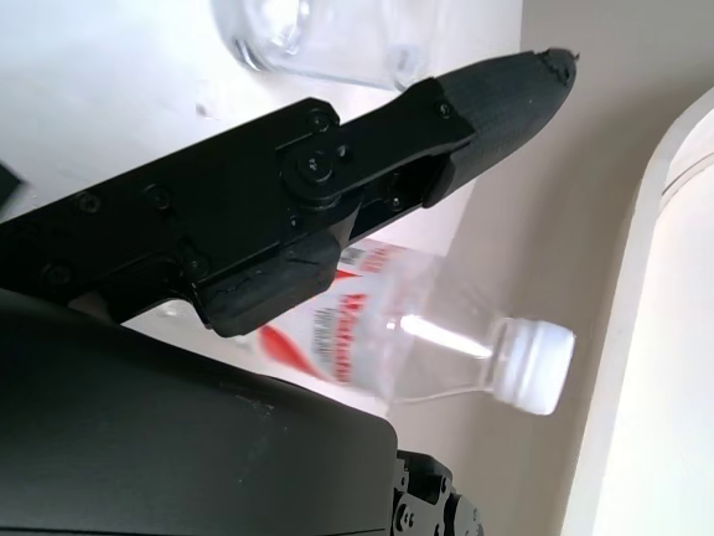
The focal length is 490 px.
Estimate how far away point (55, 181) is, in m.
0.164
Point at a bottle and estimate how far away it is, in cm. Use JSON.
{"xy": [399, 331], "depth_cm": 16.7}
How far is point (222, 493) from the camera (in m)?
0.065
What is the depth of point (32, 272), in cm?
6.7
